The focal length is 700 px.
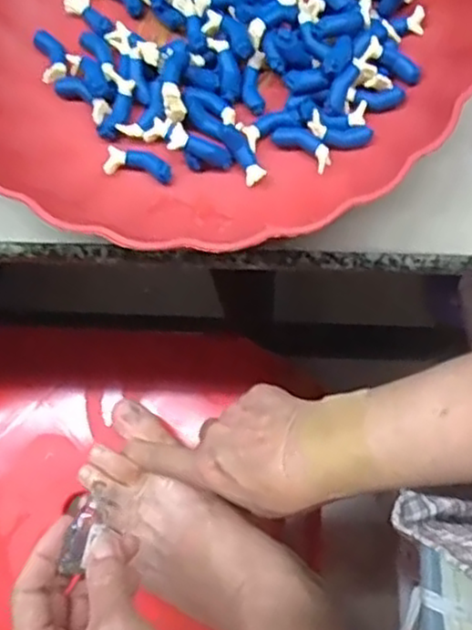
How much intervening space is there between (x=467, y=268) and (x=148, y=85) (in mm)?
169

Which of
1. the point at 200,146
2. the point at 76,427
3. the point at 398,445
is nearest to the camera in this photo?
the point at 200,146

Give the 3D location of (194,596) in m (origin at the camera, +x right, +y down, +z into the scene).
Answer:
(-0.025, 0.177, 0.453)

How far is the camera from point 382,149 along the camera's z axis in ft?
1.040

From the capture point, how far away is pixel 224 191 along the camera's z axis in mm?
320

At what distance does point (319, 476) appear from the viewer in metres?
0.382

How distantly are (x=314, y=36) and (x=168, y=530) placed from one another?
318 mm

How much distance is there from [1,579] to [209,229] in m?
0.337

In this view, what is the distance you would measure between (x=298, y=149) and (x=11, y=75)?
0.475 ft

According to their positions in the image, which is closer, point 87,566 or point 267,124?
point 267,124

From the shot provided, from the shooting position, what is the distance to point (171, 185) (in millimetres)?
324

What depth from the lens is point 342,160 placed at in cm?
31.8

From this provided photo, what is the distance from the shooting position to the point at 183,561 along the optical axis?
1.495ft

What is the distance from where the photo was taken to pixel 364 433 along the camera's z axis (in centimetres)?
37.3

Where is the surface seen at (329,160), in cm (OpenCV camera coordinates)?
(4.3, -7.1, 31.9)

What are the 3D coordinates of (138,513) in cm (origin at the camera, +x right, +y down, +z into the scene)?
(-6.4, 13.2, 47.9)

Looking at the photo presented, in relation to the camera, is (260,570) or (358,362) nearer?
(260,570)

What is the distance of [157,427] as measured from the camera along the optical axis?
1.639ft

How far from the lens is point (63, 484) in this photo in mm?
540

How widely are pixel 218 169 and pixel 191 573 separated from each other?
0.862 feet

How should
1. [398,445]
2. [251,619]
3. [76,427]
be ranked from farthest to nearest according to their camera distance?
[76,427] > [251,619] > [398,445]

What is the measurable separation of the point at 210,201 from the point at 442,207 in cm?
10.6

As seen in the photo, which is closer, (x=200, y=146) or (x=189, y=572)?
(x=200, y=146)
